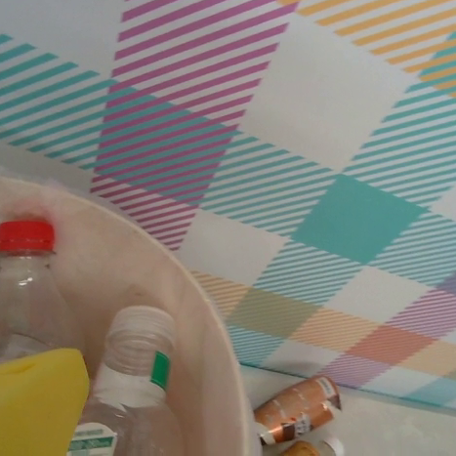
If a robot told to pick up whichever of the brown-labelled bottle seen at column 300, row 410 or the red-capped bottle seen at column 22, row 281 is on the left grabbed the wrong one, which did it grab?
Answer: the brown-labelled bottle
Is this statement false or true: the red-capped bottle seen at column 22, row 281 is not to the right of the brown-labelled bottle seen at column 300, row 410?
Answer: true
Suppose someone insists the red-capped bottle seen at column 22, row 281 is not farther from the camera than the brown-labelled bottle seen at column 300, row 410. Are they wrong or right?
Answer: right
